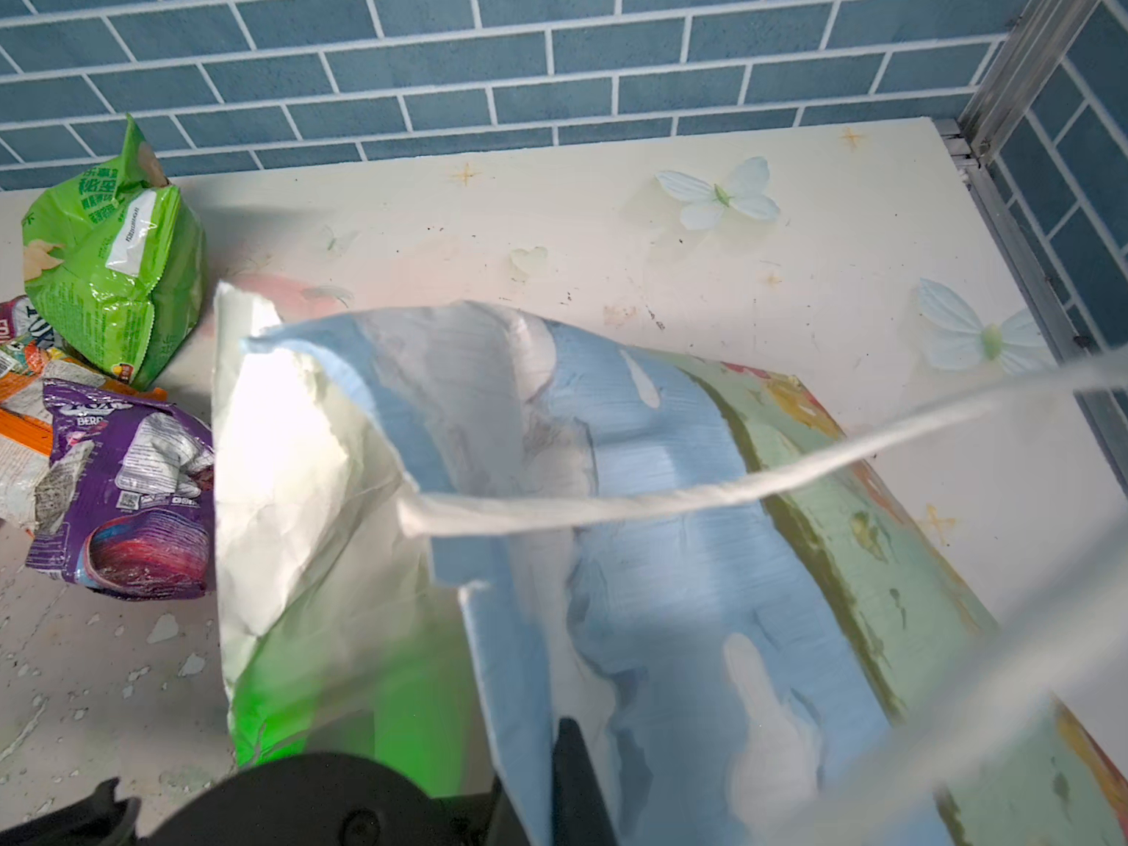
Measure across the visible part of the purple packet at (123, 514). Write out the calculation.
Actual span ≈ 13.4 cm
Opposite edges: (115, 596), (135, 397)
Apparent span = √((135 − 115)² + (596 − 397)²) = 200 px
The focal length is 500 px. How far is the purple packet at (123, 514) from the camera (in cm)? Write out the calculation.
Distance = focal length × actual span / apparent span = 500 × 13.4 / 200 = 33.5 cm
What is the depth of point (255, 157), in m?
0.561
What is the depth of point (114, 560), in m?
0.313
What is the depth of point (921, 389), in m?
0.363
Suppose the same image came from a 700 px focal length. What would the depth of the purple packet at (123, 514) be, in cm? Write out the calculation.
Distance = focal length × actual span / apparent span = 700 × 13.4 / 200 = 46.9 cm
